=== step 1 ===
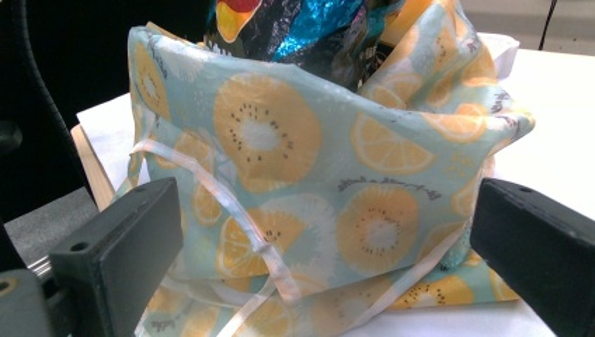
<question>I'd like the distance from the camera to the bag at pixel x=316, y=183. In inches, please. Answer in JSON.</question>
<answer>{"result_in": 5.1}</answer>
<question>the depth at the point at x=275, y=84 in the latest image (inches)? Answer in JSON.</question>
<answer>{"result_in": 4.5}</answer>
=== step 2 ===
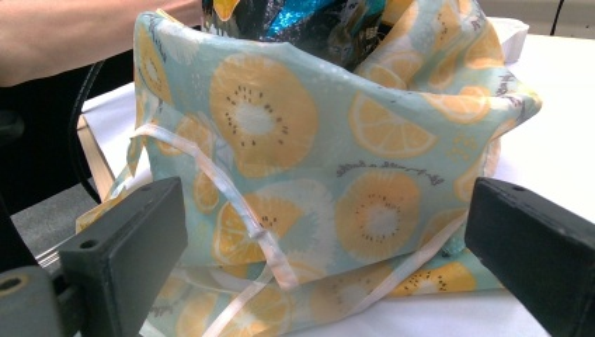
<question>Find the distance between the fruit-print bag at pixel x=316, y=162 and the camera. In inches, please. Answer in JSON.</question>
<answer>{"result_in": 4.9}</answer>
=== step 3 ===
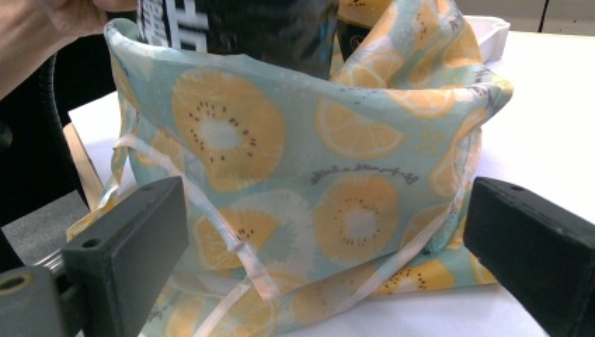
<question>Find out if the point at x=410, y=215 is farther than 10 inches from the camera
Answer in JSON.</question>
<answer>{"result": false}</answer>
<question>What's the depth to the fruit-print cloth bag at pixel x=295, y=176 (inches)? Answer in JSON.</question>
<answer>{"result_in": 5.2}</answer>
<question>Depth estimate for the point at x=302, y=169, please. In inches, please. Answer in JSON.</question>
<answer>{"result_in": 5.1}</answer>
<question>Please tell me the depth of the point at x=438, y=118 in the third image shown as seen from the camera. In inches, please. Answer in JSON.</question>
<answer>{"result_in": 5.0}</answer>
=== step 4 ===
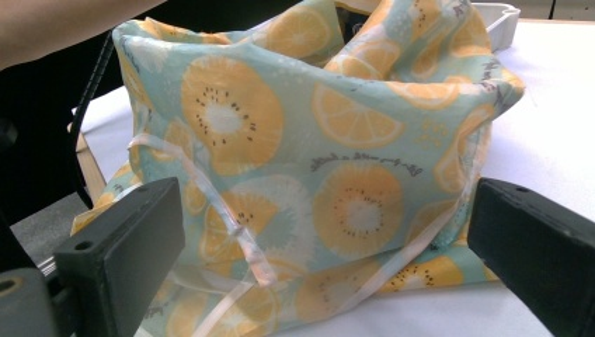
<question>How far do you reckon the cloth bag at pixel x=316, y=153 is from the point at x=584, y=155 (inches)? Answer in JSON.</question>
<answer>{"result_in": 8.1}</answer>
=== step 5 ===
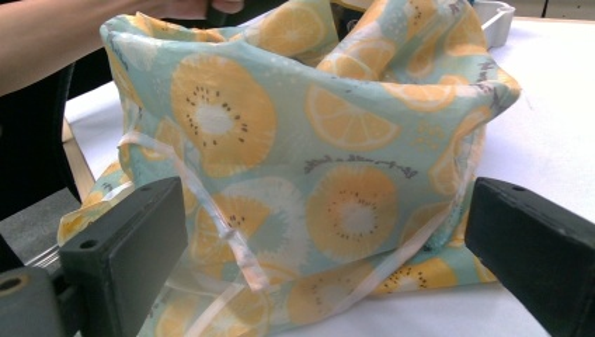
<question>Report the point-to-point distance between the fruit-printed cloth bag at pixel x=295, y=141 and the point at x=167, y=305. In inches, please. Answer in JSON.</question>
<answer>{"result_in": 4.4}</answer>
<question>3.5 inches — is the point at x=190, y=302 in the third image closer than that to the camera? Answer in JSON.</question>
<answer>{"result": false}</answer>
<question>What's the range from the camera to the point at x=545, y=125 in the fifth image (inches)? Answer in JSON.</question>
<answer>{"result_in": 9.3}</answer>
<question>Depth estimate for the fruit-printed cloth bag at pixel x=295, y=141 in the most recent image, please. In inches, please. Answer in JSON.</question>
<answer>{"result_in": 4.7}</answer>
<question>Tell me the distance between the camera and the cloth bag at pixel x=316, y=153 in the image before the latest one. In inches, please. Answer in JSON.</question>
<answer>{"result_in": 4.9}</answer>
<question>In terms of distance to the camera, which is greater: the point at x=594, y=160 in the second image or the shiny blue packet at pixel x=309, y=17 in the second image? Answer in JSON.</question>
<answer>{"result": "point at x=594, y=160 in the second image"}</answer>
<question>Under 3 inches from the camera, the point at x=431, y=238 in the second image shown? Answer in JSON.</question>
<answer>{"result": false}</answer>
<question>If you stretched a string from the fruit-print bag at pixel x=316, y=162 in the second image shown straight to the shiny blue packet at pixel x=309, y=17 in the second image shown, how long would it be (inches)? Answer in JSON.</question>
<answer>{"result_in": 2.2}</answer>
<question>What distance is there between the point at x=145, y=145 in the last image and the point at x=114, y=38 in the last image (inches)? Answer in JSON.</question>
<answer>{"result_in": 1.7}</answer>
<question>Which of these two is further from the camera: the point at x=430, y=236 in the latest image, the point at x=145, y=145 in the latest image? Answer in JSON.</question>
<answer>{"result": "point at x=430, y=236 in the latest image"}</answer>
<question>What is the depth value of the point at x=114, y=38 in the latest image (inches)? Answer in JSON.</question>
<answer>{"result_in": 4.7}</answer>
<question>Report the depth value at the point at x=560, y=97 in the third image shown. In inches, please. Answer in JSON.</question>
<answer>{"result_in": 10.9}</answer>
